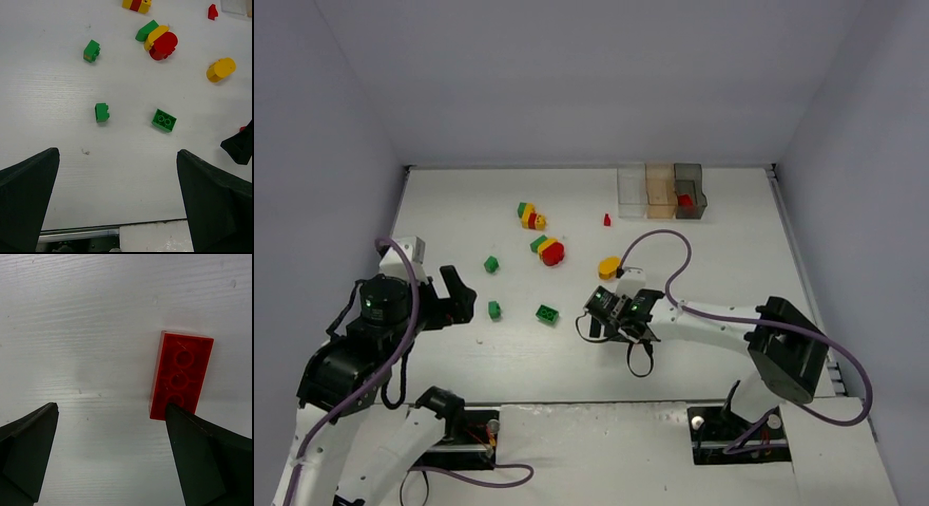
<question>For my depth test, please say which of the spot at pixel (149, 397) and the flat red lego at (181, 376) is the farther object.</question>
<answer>spot at pixel (149, 397)</answer>
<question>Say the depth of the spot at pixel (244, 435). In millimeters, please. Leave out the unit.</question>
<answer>179</answer>
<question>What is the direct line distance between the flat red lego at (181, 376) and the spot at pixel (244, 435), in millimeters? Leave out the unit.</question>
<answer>85</answer>
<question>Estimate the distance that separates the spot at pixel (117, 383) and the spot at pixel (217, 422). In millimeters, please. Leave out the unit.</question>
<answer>88</answer>
